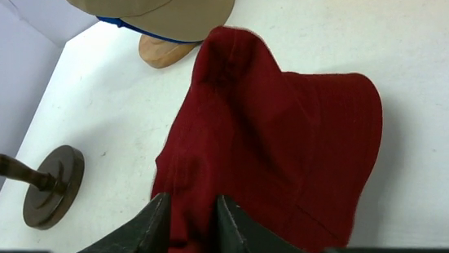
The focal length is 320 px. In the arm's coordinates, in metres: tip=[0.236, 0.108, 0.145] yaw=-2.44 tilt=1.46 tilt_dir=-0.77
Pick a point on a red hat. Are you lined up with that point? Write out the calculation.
Red hat: at (275, 139)
Going straight down, the gripper lands at: (188, 195)
Error right in the image ≈ 0.029 m
Error up in the image ≈ 0.041 m
Image right, in the arm's axes = (cos(yaw), sin(yaw)) = (cos(-2.44), sin(-2.44)) = (-0.764, -0.645)
Image up, in the arm's axes = (-sin(yaw), cos(yaw)) = (0.645, -0.764)
Move = error right × image right + error up × image up = 0.029 × (-0.764, -0.645) + 0.041 × (0.645, -0.764) = (0.004, -0.050) m
Target = tip + move = (0.236, 0.108) + (0.004, -0.050) = (0.240, 0.058) m
Length of the move = √(0.004² + (-0.050)²) = 0.050 m
Lined up (within 0.02 m)? 0.050 ≥ 0.02, so no
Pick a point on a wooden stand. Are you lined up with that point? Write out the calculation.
Wooden stand: at (160, 53)
Going straight down, the gripper lands at: (188, 195)
Error right in the image ≈ -0.173 m
Error up in the image ≈ 0.342 m
Image right, in the arm's axes = (cos(yaw), sin(yaw)) = (cos(-2.44), sin(-2.44)) = (-0.764, -0.645)
Image up, in the arm's axes = (-sin(yaw), cos(yaw)) = (0.645, -0.764)
Move = error right × image right + error up × image up = -0.173 × (-0.764, -0.645) + 0.342 × (0.645, -0.764) = (0.353, -0.150) m
Target = tip + move = (0.236, 0.108) + (0.353, -0.150) = (0.589, -0.042) m
Length of the move = √(0.353² + (-0.150)²) = 0.384 m
Lined up (within 0.02 m)? 0.384 ≥ 0.02, so no
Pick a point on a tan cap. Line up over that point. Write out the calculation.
Tan cap: at (169, 0)
Going straight down, the gripper lands at: (188, 195)
Error right in the image ≈ -0.104 m
Error up in the image ≈ 0.351 m
Image right, in the arm's axes = (cos(yaw), sin(yaw)) = (cos(-2.44), sin(-2.44)) = (-0.764, -0.645)
Image up, in the arm's axes = (-sin(yaw), cos(yaw)) = (0.645, -0.764)
Move = error right × image right + error up × image up = -0.104 × (-0.764, -0.645) + 0.351 × (0.645, -0.764) = (0.306, -0.201) m
Target = tip + move = (0.236, 0.108) + (0.306, -0.201) = (0.542, -0.093) m
Length of the move = √(0.306² + (-0.201)²) = 0.366 m
Lined up to begin with (within 0.02 m)? 0.366 ≥ 0.02, so no
